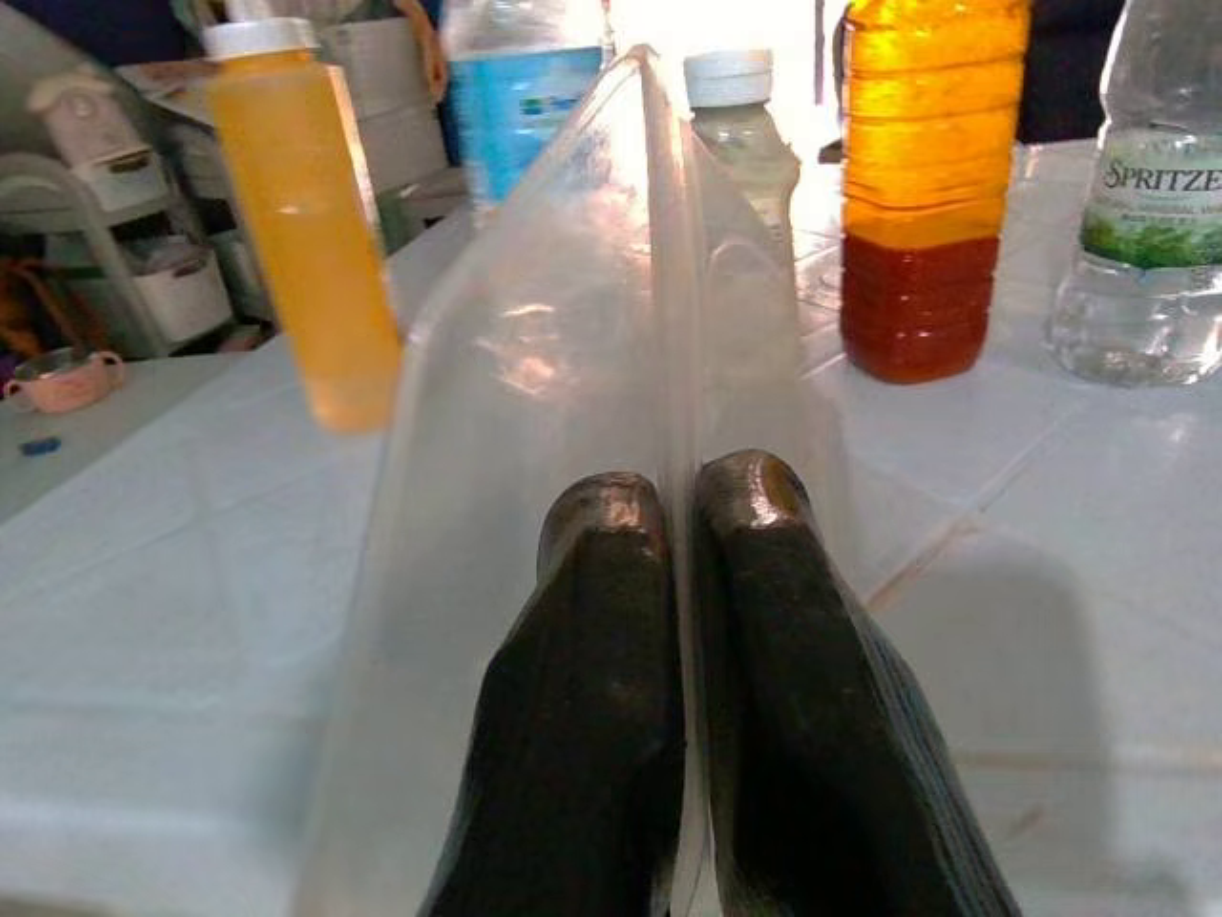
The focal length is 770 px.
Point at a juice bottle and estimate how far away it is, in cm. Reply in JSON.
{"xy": [936, 65], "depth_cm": 26.9}
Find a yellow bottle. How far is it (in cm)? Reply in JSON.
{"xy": [281, 113], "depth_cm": 28.9}
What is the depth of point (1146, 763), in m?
0.164
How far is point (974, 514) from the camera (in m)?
0.242
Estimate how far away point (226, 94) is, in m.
0.285
